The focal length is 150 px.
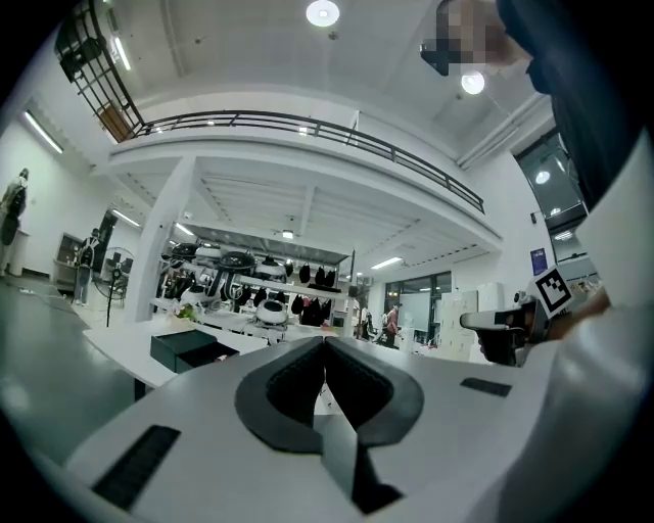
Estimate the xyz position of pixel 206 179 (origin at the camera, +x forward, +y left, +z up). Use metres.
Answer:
(1.991, 1.936, 1.352)

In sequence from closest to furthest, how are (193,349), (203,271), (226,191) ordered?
(193,349) → (203,271) → (226,191)

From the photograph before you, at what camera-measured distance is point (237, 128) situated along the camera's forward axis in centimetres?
132.9

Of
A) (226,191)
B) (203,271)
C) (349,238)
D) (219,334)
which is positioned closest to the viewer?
(219,334)

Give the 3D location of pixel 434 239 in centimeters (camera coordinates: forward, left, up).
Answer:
(293.0, -240.3, 47.4)

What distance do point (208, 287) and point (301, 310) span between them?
1.064 m

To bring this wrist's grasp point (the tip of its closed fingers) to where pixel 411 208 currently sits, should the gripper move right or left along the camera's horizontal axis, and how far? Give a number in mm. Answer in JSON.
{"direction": "right", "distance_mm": 1125}

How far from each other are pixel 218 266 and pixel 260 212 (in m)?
2.057

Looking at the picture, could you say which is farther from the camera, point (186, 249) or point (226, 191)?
point (226, 191)

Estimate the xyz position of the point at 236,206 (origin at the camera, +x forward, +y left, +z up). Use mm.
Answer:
(2753, 1766, 1094)

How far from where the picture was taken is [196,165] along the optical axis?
1334 millimetres

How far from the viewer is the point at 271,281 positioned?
1254 mm

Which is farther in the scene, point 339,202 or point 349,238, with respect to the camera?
point 349,238

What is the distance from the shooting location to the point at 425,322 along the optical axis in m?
3.960

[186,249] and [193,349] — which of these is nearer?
[193,349]

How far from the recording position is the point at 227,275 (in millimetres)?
1164

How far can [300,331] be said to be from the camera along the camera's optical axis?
139.8 cm

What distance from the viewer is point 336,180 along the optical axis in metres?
1.582

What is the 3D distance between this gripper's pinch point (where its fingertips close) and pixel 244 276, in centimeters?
137.0

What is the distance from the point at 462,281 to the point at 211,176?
5501mm

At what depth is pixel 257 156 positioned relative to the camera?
4.593 ft

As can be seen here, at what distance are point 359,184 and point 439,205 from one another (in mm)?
1251

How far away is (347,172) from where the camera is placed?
157.6 cm

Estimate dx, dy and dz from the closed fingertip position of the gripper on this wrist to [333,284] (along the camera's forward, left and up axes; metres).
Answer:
(1.851, -0.107, -0.247)

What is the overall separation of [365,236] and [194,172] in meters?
3.188

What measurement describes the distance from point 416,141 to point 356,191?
108.84 inches

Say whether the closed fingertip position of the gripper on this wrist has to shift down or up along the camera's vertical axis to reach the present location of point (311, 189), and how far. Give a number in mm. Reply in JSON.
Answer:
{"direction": "up", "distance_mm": 975}
